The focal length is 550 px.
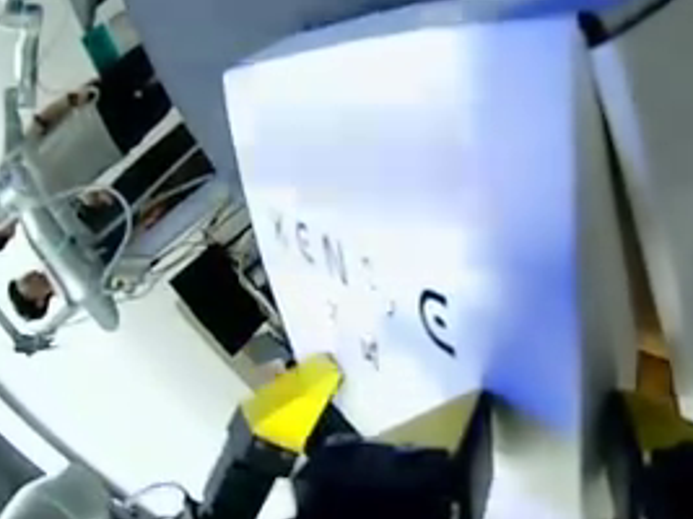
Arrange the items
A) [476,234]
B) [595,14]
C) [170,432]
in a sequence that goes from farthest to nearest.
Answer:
1. [170,432]
2. [476,234]
3. [595,14]

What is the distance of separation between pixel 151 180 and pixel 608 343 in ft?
6.764

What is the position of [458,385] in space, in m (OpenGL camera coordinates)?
(0.025, -0.030, -0.123)

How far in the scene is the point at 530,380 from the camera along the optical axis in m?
0.098

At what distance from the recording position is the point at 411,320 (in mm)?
134

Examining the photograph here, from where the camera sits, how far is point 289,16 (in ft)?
0.763

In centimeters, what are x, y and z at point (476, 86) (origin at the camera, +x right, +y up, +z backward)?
(2.1, 2.8, -8.4)

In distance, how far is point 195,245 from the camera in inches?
82.18

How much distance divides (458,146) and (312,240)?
0.090 meters

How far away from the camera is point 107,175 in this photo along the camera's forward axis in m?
2.276

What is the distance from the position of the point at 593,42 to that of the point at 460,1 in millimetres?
62

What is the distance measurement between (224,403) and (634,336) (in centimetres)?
377.0

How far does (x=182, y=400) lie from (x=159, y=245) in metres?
1.981

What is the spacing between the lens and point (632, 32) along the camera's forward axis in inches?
2.40

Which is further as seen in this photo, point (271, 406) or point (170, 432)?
point (170, 432)

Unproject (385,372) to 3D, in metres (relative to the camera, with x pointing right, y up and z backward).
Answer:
(0.010, -0.033, -0.159)

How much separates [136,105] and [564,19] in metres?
2.825

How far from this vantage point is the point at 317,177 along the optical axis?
0.521ft

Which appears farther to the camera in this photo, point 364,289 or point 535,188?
point 364,289

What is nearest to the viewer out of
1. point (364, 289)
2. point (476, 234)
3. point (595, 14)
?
point (595, 14)

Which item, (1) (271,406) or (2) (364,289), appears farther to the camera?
(1) (271,406)

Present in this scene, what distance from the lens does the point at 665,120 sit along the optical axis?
68 mm

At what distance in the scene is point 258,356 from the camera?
3521 mm
